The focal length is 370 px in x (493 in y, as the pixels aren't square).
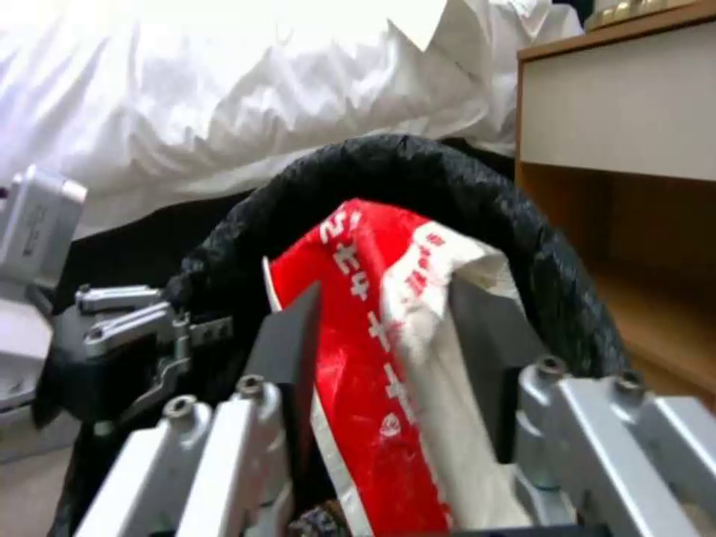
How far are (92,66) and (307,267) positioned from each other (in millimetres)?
527

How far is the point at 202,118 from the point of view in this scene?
55.3 centimetres

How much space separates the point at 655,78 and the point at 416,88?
346mm

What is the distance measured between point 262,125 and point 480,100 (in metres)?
0.404

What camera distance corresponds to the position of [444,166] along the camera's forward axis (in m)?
0.169

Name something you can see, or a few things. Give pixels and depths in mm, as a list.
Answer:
- wrapper (358, 374): 144 mm

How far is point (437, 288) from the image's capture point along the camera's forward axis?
0.120 m

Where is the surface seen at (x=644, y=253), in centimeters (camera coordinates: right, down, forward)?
(65.7, -1.7, 83.6)

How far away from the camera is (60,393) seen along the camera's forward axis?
177mm

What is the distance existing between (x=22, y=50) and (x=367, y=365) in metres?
0.596

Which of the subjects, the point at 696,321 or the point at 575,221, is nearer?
the point at 696,321

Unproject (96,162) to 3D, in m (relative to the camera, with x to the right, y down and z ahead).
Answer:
(-0.363, -0.106, 0.510)

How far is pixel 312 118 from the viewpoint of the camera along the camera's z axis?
0.613 meters

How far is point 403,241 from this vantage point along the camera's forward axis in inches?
5.08

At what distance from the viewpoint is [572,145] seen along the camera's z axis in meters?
0.640

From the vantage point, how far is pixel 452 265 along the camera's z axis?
121 millimetres

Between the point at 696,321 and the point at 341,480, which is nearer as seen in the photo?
the point at 341,480

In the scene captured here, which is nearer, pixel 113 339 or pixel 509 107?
pixel 113 339
